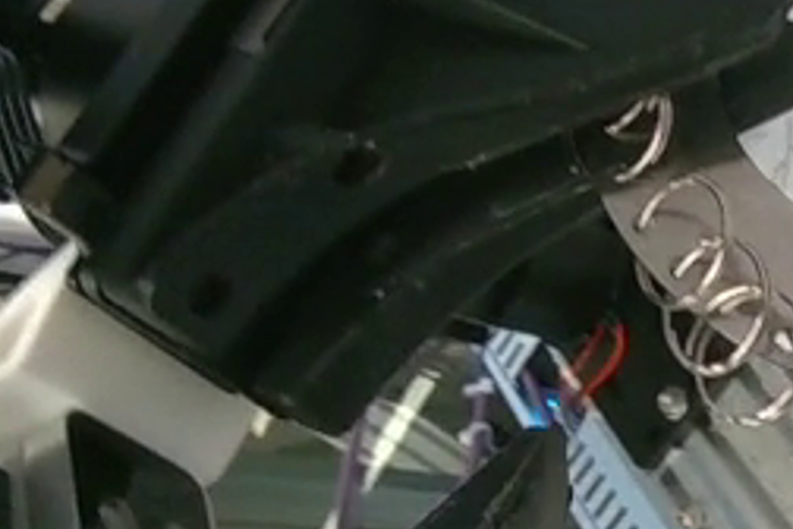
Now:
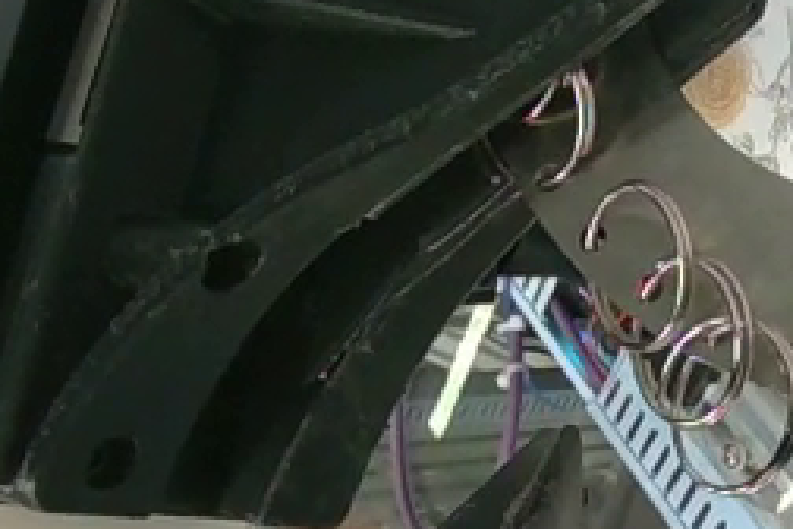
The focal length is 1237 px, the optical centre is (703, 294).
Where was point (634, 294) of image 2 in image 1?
moved
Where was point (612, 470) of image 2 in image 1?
[572, 520]
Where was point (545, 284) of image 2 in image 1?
[523, 350]
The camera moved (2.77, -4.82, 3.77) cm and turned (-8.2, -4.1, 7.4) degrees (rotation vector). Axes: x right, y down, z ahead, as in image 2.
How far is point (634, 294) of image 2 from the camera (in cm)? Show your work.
Same point in image 1: it moved, so can't triangulate
Depth by eye: about 16.9 cm
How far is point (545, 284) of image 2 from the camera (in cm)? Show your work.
Same point in image 1: (523, 350)
Lens distortion: small
With the camera's turn undone = (523, 350) rotated by (8.2, 4.1, -7.4) degrees = (609, 190)
Shift in y = 190 - 284 = -94 px
Pixels from centre = 190 - 294 = -104 px
Depth = (focal length * move down - pixels from centre * move ahead) / shift = (1237 * (-4.82) - (-104) * 3.77) / (-94) = (-5962.34 - (-392.08)) / (-94) = -5570.26 / (-94) = 59.3 cm
